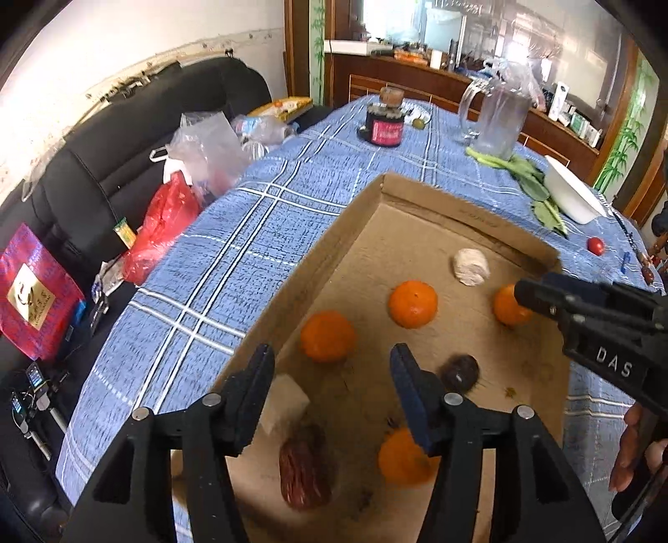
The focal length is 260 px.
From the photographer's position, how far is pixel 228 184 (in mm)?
612

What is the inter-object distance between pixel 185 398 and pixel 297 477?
0.09 meters

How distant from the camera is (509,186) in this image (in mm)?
299

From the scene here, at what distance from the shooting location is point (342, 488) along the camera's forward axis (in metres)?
0.11

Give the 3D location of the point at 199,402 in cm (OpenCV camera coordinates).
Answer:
(-4.4, 4.0, 6.9)

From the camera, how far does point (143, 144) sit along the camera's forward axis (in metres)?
0.61

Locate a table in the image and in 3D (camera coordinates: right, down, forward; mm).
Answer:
[291, 216], at (-40, -62, 240)

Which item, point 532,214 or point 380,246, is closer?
point 380,246

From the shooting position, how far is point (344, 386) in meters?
0.15

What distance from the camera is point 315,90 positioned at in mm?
1141

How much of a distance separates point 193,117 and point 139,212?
1.199 feet

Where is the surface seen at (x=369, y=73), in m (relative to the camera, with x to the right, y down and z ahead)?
(0.150, -0.863, 0.801)

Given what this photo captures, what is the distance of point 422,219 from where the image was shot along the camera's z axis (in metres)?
0.24

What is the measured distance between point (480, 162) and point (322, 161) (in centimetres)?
26.4

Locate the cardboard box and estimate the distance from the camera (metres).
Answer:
(418, 250), 0.219 metres

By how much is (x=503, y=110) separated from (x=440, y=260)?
30.9cm

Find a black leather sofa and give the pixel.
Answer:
(104, 159)

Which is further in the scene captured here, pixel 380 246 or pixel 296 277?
pixel 380 246

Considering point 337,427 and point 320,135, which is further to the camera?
point 320,135

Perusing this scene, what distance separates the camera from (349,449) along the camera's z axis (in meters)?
0.13
